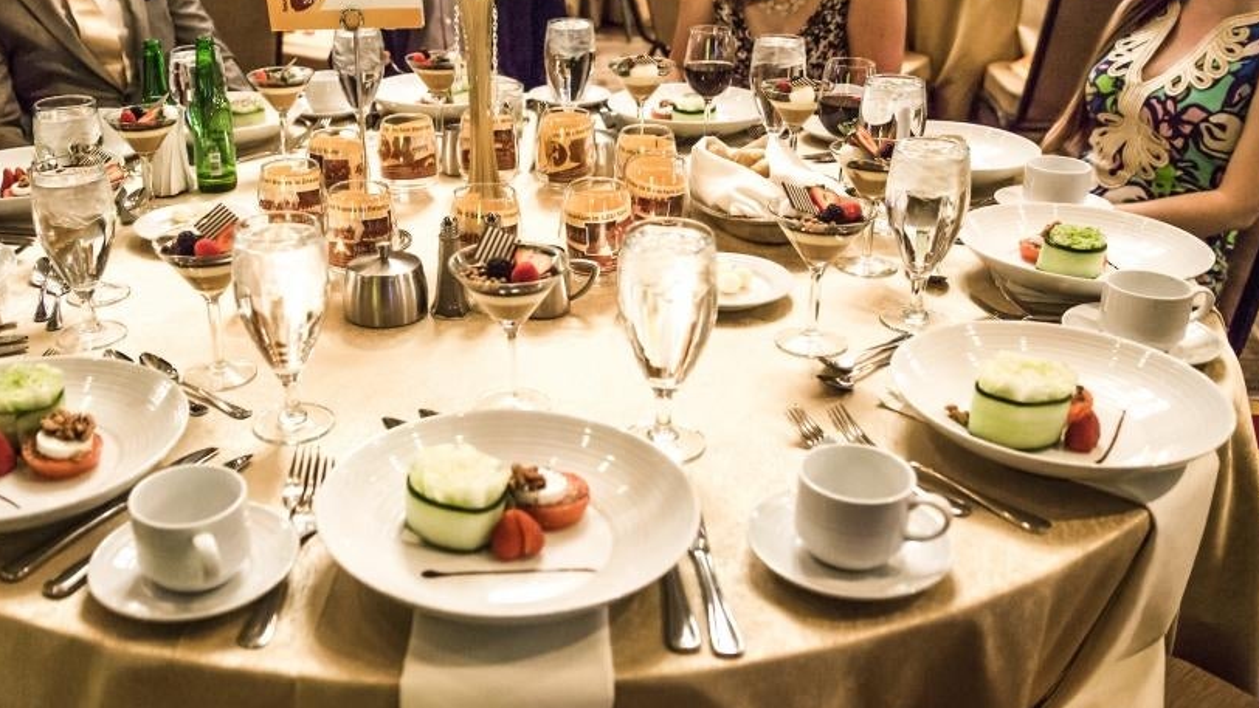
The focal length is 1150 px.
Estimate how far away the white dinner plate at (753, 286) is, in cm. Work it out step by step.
Endpoints: (716, 282), (791, 282)
Actual size ~ 10.1 cm
Size in pixels = 791 - 716 = 75 px
Distance = focal length * actual size / size in pixels = 1150 * 10.1 / 75 = 154.9 cm
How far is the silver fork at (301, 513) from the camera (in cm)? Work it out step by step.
Endpoints: (317, 447), (257, 648)
Actual size ~ 19.4 cm
Size in pixels = sqrt((317 - 257)**2 + (648 - 447)**2) = 210 px
Distance = focal length * actual size / size in pixels = 1150 * 19.4 / 210 = 106.2 cm
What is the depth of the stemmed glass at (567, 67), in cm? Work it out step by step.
Endpoints: (569, 17), (569, 105)
Actual size ~ 16.2 cm
Size in pixels = 105 - 17 = 88 px
Distance = focal length * actual size / size in pixels = 1150 * 16.2 / 88 = 211.7 cm
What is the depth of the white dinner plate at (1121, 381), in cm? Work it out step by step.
Endpoints: (889, 373), (1235, 431)
Actual size ~ 37.7 cm
Size in pixels = sqrt((1235 - 889)**2 + (431 - 373)**2) = 351 px
Distance = focal length * actual size / size in pixels = 1150 * 37.7 / 351 = 123.5 cm
